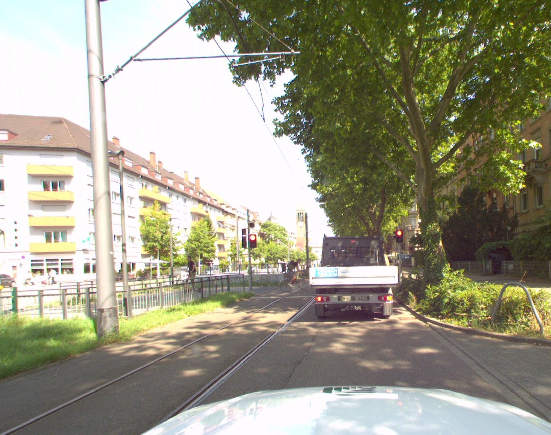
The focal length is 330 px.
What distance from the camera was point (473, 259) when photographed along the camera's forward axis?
81.7 feet

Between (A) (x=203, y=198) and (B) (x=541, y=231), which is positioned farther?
(A) (x=203, y=198)

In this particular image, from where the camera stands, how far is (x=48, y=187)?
44487 mm

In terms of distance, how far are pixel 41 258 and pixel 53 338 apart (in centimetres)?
4198

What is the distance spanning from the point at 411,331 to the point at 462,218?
23772 mm

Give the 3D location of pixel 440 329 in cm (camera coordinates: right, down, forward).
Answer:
(348, 231, 615)

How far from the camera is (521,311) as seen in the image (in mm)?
5415

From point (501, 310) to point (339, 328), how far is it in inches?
137

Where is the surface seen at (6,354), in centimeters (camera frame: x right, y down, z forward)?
(-440, 234, 637)

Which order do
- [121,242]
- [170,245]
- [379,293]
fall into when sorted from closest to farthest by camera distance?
[379,293] < [170,245] < [121,242]

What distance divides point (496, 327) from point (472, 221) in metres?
21.3

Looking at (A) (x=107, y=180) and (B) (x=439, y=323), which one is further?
(A) (x=107, y=180)

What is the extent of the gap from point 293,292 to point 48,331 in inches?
413

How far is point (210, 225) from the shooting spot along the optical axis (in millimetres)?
63668

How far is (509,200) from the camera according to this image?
26945 mm

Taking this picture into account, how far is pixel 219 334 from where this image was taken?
7.28 meters

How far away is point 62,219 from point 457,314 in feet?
149

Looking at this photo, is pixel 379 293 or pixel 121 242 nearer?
pixel 379 293

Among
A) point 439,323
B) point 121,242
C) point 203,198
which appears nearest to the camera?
point 439,323

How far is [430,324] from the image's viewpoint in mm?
6711

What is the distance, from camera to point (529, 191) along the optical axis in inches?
943

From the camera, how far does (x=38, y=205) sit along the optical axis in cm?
4407

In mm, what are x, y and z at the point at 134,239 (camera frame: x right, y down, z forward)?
(-19794, 3595, 53505)
